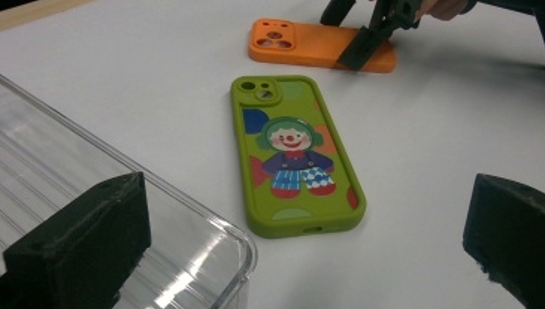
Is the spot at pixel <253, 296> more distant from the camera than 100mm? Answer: Yep.
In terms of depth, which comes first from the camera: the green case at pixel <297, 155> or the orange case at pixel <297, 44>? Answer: I'd say the green case.
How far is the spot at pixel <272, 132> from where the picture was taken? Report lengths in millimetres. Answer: 242mm.
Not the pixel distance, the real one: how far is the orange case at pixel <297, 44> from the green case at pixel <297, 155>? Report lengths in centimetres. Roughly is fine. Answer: Around 16cm, point to point.
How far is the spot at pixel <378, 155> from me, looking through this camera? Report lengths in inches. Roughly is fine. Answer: 10in from the camera.
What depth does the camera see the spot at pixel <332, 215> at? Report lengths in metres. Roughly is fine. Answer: About 0.19m from the camera.
